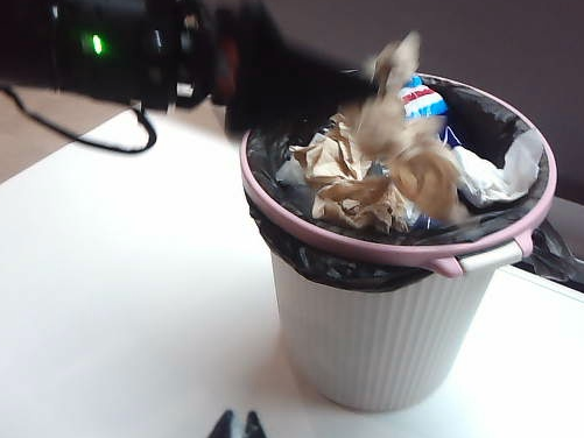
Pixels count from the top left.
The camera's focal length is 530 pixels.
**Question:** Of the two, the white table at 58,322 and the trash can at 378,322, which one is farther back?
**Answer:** Farther: the white table

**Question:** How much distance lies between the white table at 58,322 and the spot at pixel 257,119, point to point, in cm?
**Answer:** Close to 47.2 centimeters.

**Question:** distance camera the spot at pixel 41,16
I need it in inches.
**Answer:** Close to 9.7 inches.

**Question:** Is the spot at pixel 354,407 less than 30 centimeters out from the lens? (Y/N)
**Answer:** N

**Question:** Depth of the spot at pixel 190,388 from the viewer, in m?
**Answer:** Around 0.558 meters.

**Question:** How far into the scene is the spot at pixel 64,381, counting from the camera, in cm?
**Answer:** The depth is 56.7 centimeters.

